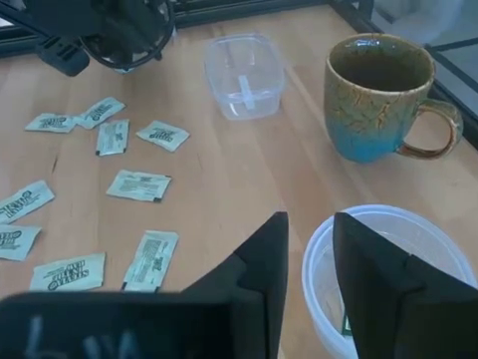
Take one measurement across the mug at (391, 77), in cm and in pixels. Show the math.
Real span ≈ 12.1 cm
Endpoints: (389, 34), (395, 152)
Span in pixels = √((395 − 389)² + (152 − 34)²) = 118 px
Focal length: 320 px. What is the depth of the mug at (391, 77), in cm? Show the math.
Depth = focal length × real span ÷ span in pixels = 320 × 12.1 ÷ 118 = 32.8 cm
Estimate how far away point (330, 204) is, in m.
0.337
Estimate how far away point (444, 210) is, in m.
0.330
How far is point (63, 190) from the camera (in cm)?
35.4
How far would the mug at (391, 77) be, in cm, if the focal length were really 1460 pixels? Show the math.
Depth = focal length × real span ÷ span in pixels = 1460 × 12.1 ÷ 118 = 149.7 cm
